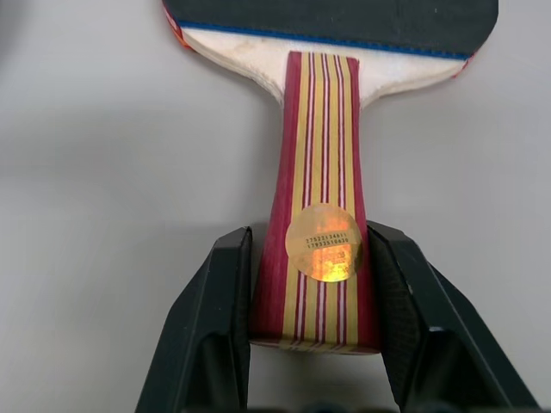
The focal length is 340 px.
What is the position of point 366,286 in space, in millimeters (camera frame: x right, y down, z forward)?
(22, 19, 80)

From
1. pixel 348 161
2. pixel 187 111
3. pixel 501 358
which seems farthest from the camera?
pixel 187 111

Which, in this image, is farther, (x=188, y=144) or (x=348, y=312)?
(x=188, y=144)

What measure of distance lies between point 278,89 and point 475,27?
0.089 metres

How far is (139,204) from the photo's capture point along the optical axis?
11.3 centimetres

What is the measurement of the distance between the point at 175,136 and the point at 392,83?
8.3 centimetres

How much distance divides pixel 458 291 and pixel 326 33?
0.345 feet

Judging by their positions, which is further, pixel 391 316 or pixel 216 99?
pixel 216 99

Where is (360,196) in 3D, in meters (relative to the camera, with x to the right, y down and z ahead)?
(0.024, -0.003, 0.092)

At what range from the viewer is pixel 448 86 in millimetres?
145

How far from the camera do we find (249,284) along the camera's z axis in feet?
0.278

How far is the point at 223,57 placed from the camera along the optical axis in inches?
4.92

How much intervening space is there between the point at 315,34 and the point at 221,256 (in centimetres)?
9.8

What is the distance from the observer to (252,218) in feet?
0.374

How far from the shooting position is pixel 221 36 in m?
0.126

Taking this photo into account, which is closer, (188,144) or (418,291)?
(418,291)

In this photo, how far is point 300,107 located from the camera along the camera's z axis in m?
0.101

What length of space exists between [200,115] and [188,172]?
2.5cm

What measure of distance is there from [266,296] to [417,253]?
0.113ft

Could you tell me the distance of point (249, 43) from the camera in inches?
4.94

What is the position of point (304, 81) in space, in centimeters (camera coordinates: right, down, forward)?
(1.0, -3.9, 10.6)

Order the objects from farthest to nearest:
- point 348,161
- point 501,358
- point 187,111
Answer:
point 187,111, point 348,161, point 501,358

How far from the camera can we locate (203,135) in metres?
0.126
